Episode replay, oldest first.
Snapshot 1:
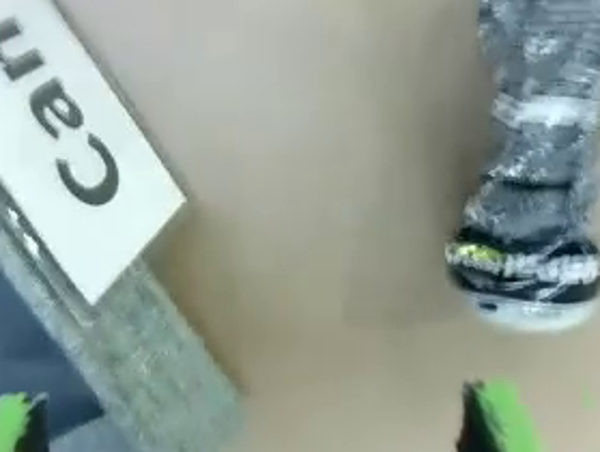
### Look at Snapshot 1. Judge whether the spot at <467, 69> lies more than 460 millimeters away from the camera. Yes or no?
no

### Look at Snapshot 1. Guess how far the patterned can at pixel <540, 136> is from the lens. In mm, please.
244 millimeters

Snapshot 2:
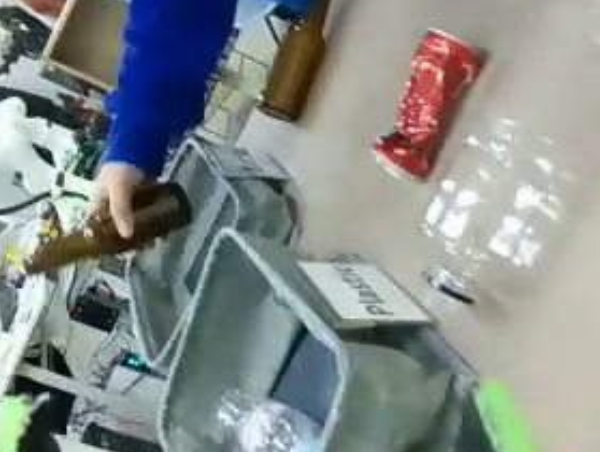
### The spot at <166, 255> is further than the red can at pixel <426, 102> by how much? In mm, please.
432 millimeters

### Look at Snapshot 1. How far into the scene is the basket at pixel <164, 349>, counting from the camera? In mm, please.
264 millimeters

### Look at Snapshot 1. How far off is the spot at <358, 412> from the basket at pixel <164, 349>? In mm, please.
98 millimeters

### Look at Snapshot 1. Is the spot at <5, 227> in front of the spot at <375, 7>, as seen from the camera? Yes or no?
yes

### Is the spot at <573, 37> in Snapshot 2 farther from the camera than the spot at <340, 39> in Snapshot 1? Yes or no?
yes

